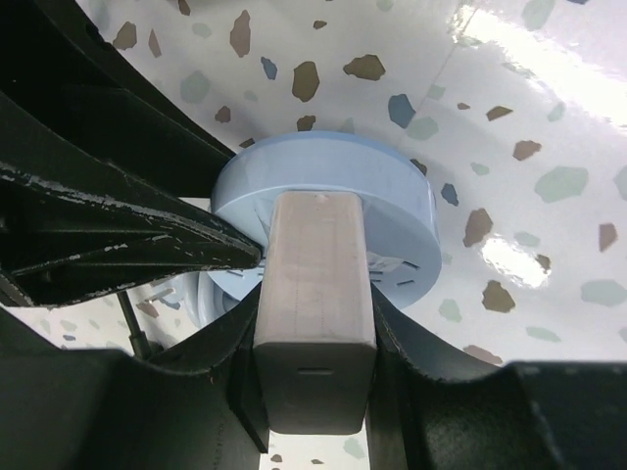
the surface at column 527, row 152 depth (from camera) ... 6.7 in
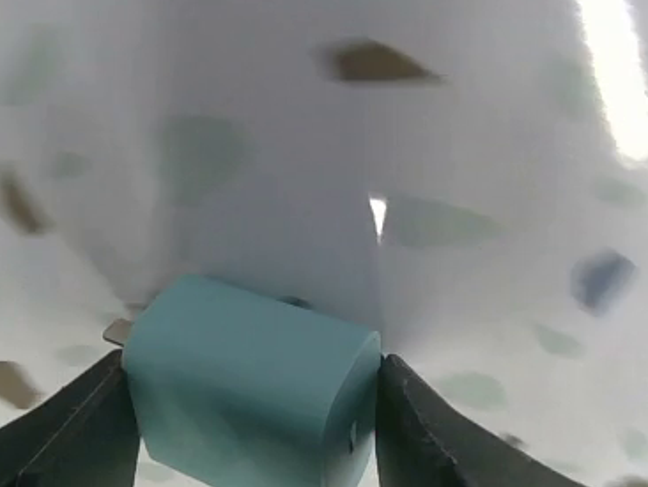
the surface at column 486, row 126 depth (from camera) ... 4.8 in
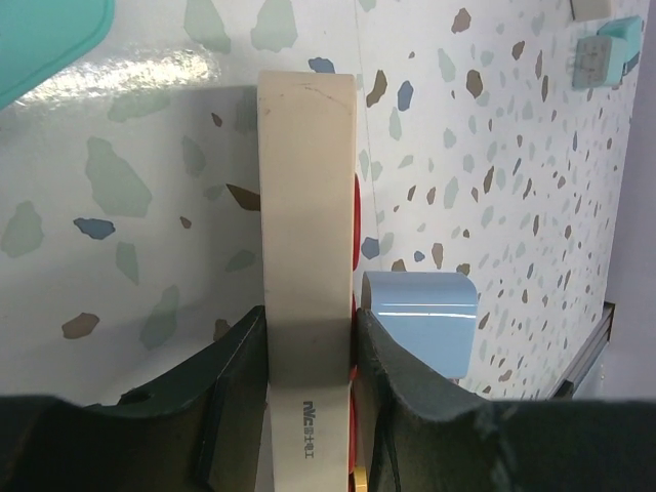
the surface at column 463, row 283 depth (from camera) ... 6.2 in
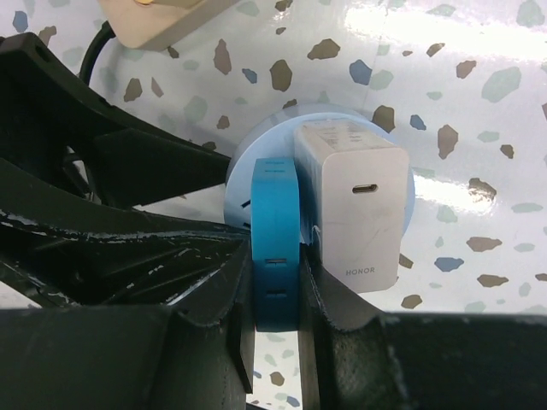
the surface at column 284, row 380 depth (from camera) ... 12.8 in
